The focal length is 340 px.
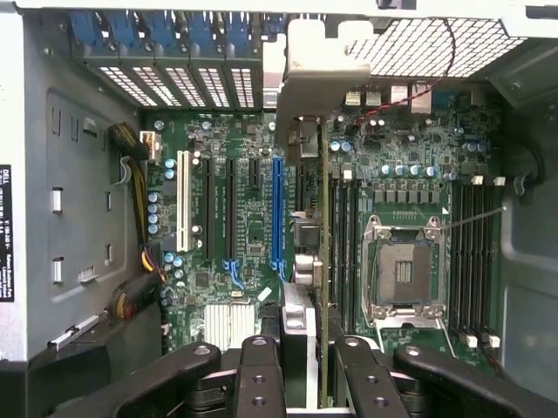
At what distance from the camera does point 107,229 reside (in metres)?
0.25

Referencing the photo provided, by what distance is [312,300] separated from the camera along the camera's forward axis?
13.7 cm

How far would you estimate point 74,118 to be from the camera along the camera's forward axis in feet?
0.66

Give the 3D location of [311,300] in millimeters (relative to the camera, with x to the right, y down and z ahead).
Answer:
(13, 35, 138)

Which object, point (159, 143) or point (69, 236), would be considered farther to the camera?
point (159, 143)

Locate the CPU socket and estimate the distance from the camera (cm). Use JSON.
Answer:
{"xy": [400, 274], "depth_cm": 31.1}

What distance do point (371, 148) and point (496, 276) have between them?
166 millimetres

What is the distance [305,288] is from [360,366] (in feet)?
0.17

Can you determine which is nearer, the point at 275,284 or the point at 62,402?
the point at 62,402

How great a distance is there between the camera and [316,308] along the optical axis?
0.425 feet

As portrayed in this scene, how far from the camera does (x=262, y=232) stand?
0.31 metres

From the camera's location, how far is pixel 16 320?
16.0 centimetres

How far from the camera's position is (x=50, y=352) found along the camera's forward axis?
0.17 metres

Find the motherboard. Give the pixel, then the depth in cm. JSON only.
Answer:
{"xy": [253, 236], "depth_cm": 30.6}

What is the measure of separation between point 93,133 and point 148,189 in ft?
0.28

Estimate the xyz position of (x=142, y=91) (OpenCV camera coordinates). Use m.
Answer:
(-0.100, -0.090, 0.252)

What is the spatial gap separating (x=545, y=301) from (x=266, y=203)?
0.24 m

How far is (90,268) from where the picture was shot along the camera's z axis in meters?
0.22

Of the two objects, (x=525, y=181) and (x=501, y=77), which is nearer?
(x=501, y=77)

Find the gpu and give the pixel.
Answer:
[323,260]
